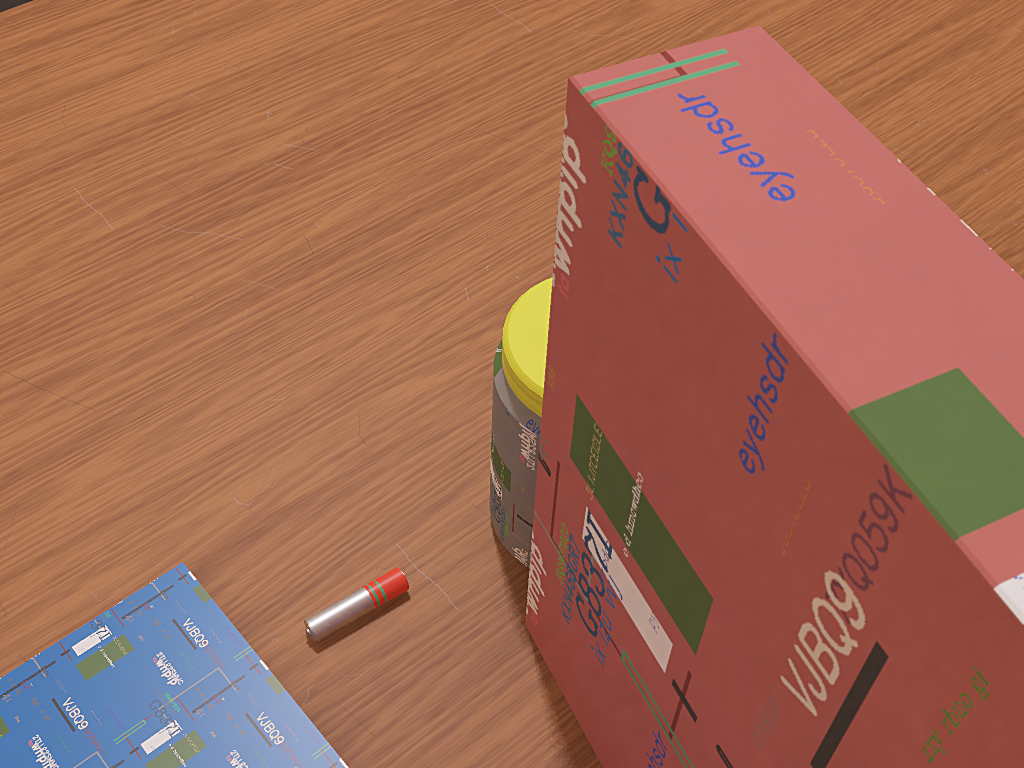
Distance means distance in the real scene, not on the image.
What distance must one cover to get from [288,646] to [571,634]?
12.3 cm

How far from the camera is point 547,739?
46.8 cm

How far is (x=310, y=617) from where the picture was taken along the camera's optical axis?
1.601 feet

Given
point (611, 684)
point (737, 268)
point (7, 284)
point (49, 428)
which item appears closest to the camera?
point (737, 268)

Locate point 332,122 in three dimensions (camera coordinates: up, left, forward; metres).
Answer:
(0.152, 0.104, 0.705)

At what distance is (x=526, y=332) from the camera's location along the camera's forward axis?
1.464 feet

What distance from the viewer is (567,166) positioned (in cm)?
31.0

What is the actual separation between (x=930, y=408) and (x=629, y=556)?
0.481ft

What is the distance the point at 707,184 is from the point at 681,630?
13.5 cm

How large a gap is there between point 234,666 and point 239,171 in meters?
0.308

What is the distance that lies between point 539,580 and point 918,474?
0.834 feet

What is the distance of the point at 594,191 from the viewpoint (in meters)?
0.300

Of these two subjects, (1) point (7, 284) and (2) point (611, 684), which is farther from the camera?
(1) point (7, 284)

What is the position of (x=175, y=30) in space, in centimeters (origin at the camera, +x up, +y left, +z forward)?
(22.1, 21.1, 75.9)

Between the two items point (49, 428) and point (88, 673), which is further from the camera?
point (49, 428)

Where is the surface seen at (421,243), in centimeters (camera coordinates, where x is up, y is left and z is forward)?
(7.4, 4.8, 64.3)

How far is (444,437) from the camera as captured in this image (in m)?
0.560

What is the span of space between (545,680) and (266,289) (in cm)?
25.4

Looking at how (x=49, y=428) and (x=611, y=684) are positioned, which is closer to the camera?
(x=611, y=684)

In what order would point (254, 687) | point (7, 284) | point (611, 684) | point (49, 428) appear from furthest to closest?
point (7, 284) → point (49, 428) → point (254, 687) → point (611, 684)

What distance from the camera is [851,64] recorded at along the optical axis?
75.8 cm

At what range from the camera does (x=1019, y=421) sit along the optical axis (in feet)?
0.745

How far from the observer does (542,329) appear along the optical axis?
44.7 centimetres
